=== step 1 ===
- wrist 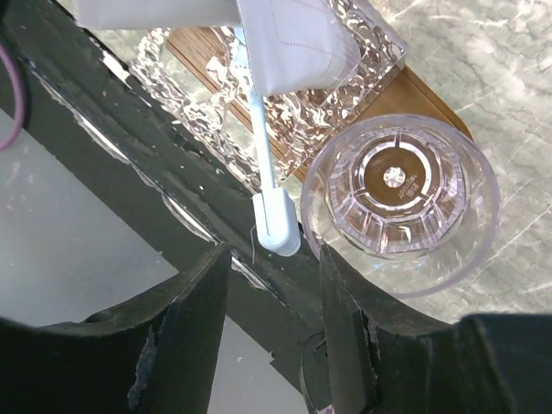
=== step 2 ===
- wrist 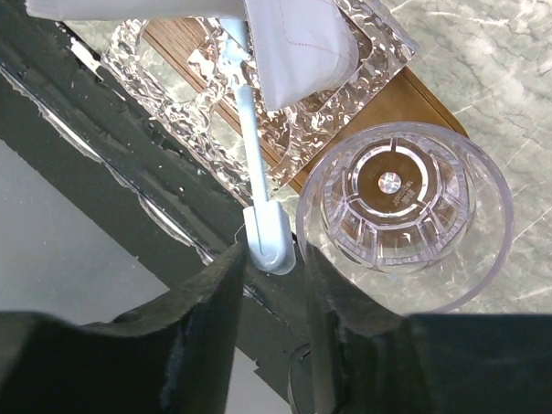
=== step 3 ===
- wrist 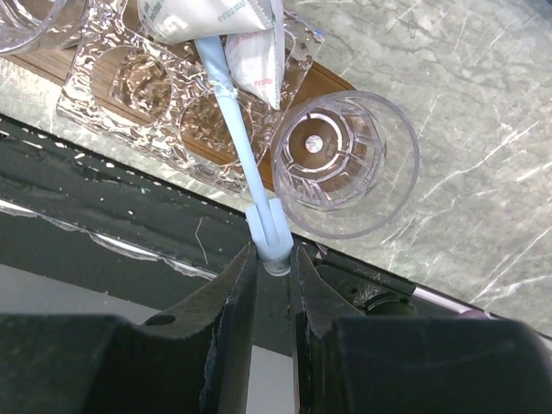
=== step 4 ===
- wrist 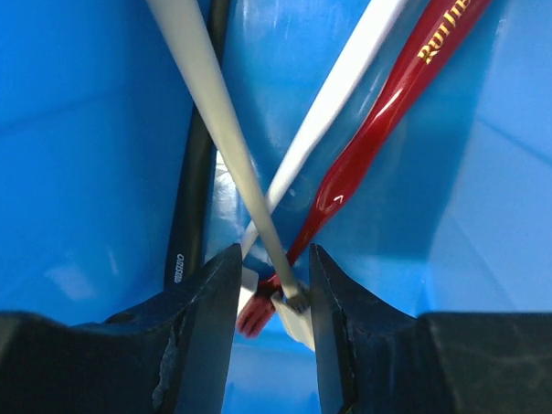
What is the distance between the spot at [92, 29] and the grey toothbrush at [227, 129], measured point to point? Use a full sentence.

The segment joining the spot at [92, 29] and the grey toothbrush at [227, 129] has a length of 4.8 centimeters.

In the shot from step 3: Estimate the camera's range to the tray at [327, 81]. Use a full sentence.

The z-distance from the camera to the tray at [327, 81] is 26.6 centimeters.

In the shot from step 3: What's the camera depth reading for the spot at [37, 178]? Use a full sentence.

The spot at [37, 178] appears at a camera distance of 28.8 centimeters.

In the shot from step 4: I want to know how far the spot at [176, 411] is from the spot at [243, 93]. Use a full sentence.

Going straight from the spot at [176, 411] to the spot at [243, 93] covers 10.1 centimeters.

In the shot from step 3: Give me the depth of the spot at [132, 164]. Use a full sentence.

Measured from the camera, the spot at [132, 164] is 29.5 centimeters away.

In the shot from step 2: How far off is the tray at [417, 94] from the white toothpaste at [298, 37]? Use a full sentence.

The direct distance between the white toothpaste at [298, 37] and the tray at [417, 94] works out to 14.8 centimeters.

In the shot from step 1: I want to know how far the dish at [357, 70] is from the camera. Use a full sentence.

The dish at [357, 70] has a depth from the camera of 15.1 centimeters.

